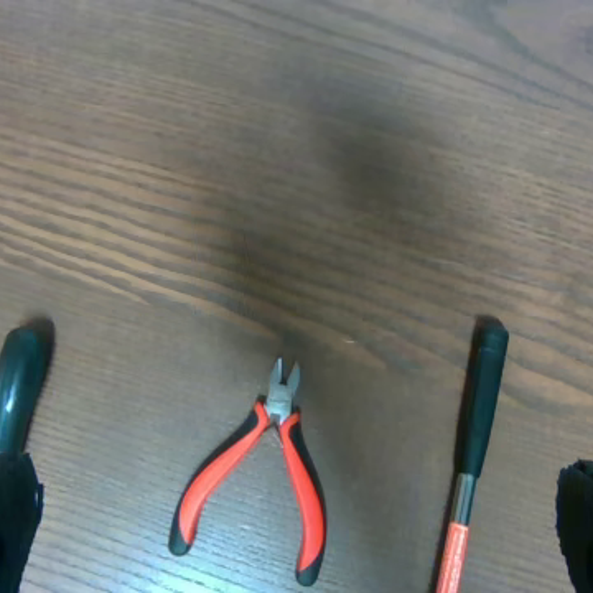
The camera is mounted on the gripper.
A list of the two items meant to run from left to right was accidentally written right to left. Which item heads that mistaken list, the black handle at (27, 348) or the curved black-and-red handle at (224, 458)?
The curved black-and-red handle

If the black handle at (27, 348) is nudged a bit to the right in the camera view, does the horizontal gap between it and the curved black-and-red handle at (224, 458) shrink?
Yes

